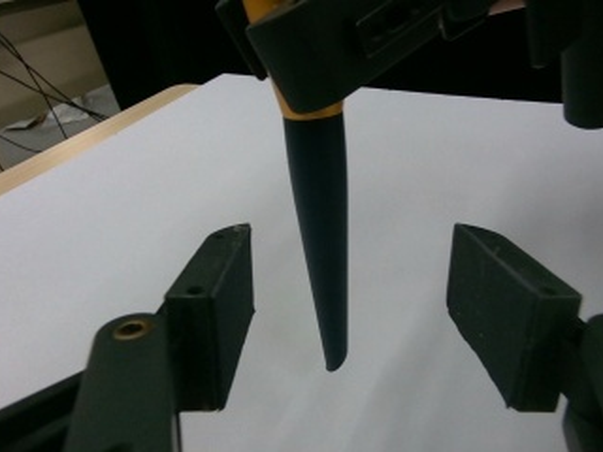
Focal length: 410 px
How much distance separates the camera from the point at <61, 38>? [inches] Answer: Looks like 57.6 inches.
How much distance separates the camera from the point at <370, 334>? [inches] Answer: Looks like 8.4 inches.
How much distance separates the camera from the point at <51, 168>? [inches] Answer: Looks like 17.5 inches.
How much distance separates the camera from the point at <238, 194>? [inches] Answer: Looks like 13.2 inches.
How much distance separates the camera from the point at <31, 198>? [inches] Answer: Looks like 14.3 inches.
How much distance separates the camera from the point at <381, 417>? [inches] Answer: Looks like 7.1 inches.
Work out how far the point at <51, 168> is from the point at <445, 289>. [inches] Answer: approx 16.6 inches
